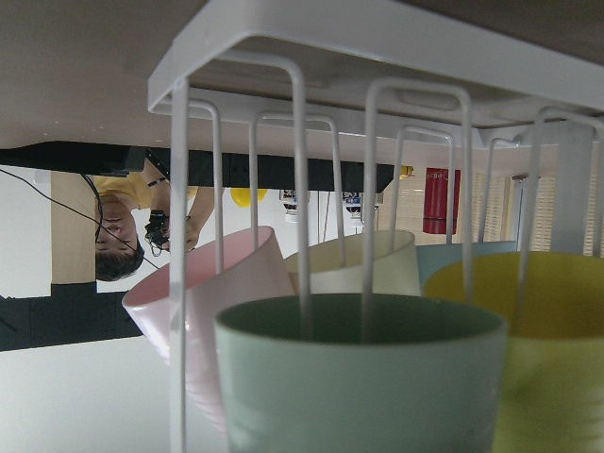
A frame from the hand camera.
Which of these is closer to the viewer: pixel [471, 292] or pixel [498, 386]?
Pixel [498, 386].
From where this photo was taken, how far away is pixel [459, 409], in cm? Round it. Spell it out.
Nine centimetres.
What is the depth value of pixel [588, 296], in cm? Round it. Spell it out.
Sixteen centimetres.
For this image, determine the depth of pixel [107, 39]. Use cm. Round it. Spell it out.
Fourteen centimetres.
